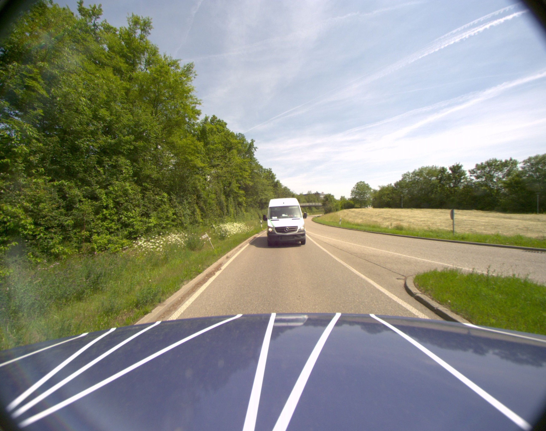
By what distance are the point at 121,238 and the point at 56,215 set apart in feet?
7.56

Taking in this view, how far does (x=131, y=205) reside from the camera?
910 cm

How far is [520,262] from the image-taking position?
6.17m

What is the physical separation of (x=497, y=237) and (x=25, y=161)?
19242mm

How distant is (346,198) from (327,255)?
7236cm

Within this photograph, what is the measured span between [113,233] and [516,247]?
1715cm

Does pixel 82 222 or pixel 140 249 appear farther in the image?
pixel 140 249

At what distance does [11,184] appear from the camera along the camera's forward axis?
557cm

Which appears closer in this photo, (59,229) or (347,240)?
(59,229)

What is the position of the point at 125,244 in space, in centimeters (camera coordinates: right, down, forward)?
(-638, 113, 821)

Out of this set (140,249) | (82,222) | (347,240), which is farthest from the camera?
(347,240)

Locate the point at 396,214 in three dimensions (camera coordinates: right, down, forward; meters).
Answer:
(16.69, -0.39, 26.12)

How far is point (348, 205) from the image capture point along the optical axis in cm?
7443

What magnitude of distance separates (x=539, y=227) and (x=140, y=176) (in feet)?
83.4

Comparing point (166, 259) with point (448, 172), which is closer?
point (166, 259)

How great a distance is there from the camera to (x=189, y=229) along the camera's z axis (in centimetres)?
1321

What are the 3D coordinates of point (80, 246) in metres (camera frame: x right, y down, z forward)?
(-7.19, 1.06, 7.11)

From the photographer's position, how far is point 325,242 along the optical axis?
11.1m

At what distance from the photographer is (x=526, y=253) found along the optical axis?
24.7ft

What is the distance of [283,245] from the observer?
34.7 feet

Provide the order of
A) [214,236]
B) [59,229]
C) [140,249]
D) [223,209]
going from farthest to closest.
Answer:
[223,209] → [214,236] → [140,249] → [59,229]

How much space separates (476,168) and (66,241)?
59568mm

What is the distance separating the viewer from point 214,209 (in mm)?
17989
